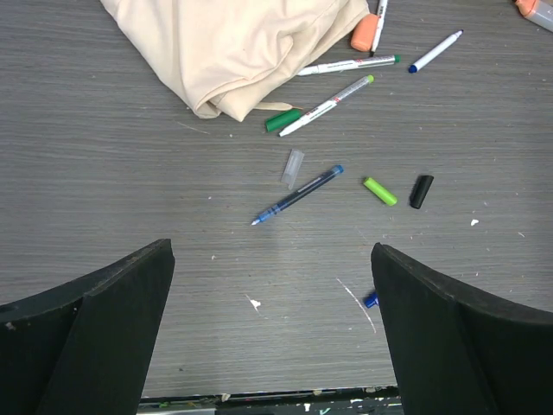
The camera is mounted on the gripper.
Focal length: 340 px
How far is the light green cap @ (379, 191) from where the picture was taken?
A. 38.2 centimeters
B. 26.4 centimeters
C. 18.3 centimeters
A

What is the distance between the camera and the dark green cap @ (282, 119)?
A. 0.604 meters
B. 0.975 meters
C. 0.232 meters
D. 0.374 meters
D

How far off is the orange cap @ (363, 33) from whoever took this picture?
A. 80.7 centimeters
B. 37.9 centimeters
B

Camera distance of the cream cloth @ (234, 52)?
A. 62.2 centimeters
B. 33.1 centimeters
B

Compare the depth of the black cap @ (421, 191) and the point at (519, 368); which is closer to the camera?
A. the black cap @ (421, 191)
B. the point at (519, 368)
B

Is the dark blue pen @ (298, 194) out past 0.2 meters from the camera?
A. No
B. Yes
B

